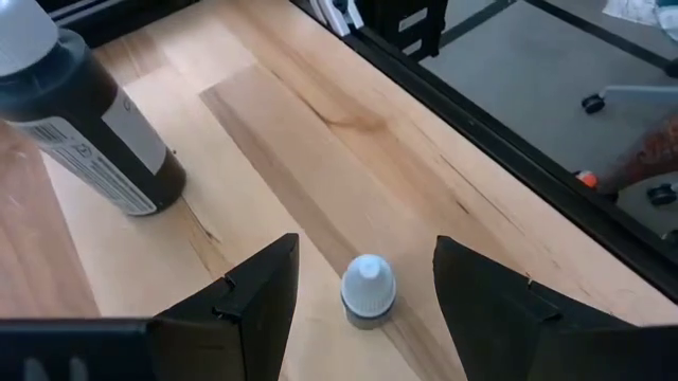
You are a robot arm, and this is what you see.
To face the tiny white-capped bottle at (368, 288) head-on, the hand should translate 2 millimetres to the left and 8 millimetres down.
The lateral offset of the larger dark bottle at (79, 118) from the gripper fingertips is 97 millimetres to the left.
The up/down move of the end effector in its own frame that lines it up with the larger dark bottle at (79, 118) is 40 millimetres up.
